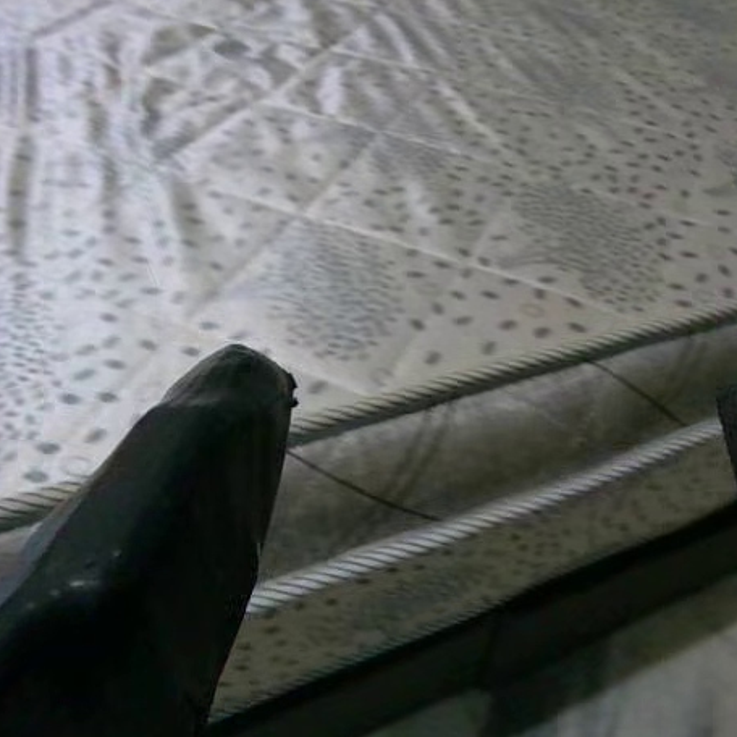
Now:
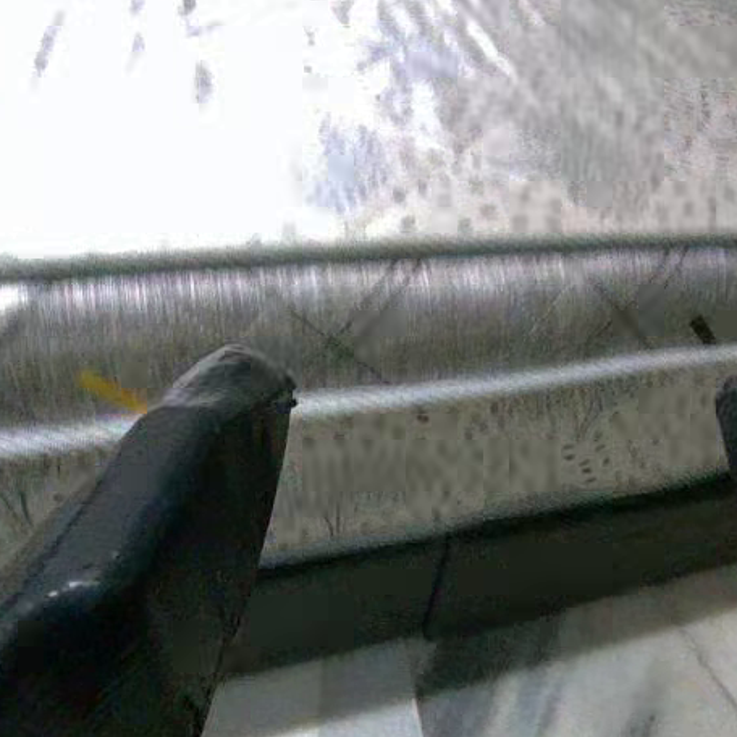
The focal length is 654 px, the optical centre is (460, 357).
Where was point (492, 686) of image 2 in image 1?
[552, 725]
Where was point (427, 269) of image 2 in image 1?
[462, 408]
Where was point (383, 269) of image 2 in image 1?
[420, 419]
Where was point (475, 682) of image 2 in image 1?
[536, 725]
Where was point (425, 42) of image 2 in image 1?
[403, 121]
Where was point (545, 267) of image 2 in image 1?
[576, 379]
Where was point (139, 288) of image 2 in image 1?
hidden
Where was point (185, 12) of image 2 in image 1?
[150, 127]
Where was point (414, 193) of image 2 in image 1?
[431, 319]
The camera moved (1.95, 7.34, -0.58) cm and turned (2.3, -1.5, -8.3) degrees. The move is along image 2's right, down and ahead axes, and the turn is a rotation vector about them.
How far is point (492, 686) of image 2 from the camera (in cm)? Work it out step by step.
Match in image 1: (552, 725)
Lens distortion: small
With the camera's turn undone = (552, 725) rotated by (-2.3, 1.5, 8.3) degrees = (514, 773)
Disparity in y = 773 − 686 = 87 px
Pixels from centre = 773 − 357 = 416 px
Depth = (focal length × move down − pixels from centre × move ahead) ÷ disparity = (654 × 7.34 − 416 × (-0.58)) ÷ 87 = (4800.36 − (-241.28)) ÷ 87 = 5041.64 ÷ 87 = 57.9 cm
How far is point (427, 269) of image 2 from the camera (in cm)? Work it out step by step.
Match in image 1: (462, 408)
Lens distortion: small
With the camera's turn undone = (462, 408) rotated by (-2.3, 1.5, 8.3) degrees = (470, 435)
Disparity in y = 435 − 269 = 166 px
Pixels from centre = 435 − 357 = 78 px
Depth = (focal length × move down − pixels from centre × move ahead) ÷ disparity = (654 × 7.34 − 78 × (-0.58)) ÷ 166 = (4800.36 − (-45.24)) ÷ 166 = 4845.6 ÷ 166 = 29.2 cm
